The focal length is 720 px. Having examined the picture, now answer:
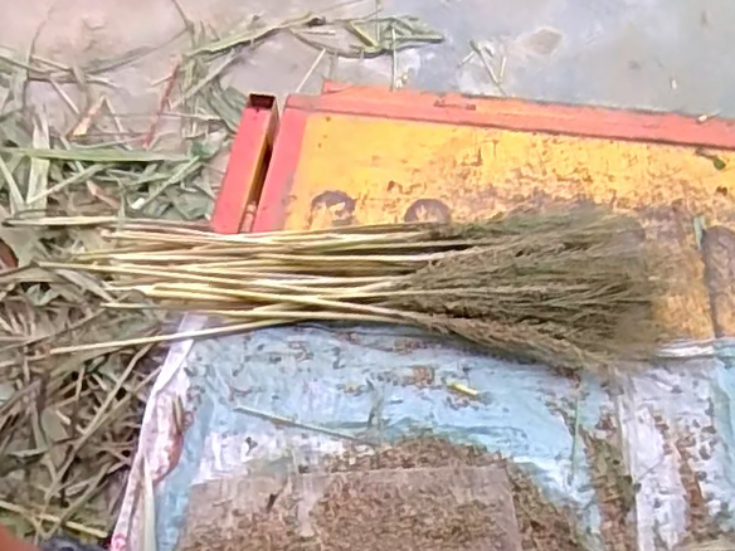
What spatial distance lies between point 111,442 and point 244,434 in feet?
2.17

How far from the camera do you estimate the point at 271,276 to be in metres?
0.86

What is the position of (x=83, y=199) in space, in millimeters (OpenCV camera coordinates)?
(-625, -168, 1630)

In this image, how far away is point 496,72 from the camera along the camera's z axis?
199.6 cm

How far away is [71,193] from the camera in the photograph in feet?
5.32

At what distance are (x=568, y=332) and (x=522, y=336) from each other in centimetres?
5.3

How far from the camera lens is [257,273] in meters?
0.86

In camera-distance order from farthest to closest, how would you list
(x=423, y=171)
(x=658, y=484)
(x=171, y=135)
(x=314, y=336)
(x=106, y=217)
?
1. (x=171, y=135)
2. (x=106, y=217)
3. (x=423, y=171)
4. (x=314, y=336)
5. (x=658, y=484)

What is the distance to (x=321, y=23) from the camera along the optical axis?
2.04 meters

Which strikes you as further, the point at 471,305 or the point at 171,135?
the point at 171,135

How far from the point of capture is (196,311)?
834mm

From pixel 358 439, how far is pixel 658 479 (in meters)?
0.31

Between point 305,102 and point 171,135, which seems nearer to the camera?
point 305,102

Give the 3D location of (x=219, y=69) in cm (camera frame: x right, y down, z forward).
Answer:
(-38.3, -53.6, 189.7)

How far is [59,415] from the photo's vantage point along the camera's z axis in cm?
134.3

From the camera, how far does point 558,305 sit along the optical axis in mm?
786

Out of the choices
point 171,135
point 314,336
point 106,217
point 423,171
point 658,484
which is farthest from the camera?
point 171,135

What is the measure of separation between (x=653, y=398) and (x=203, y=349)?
1.651 feet

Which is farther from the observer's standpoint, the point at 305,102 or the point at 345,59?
the point at 345,59

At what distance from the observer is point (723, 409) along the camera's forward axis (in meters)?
0.77

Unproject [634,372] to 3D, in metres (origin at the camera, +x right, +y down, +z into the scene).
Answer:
(0.301, 0.110, 0.791)

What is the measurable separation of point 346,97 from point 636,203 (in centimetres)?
43.6

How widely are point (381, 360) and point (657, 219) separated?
40.7cm
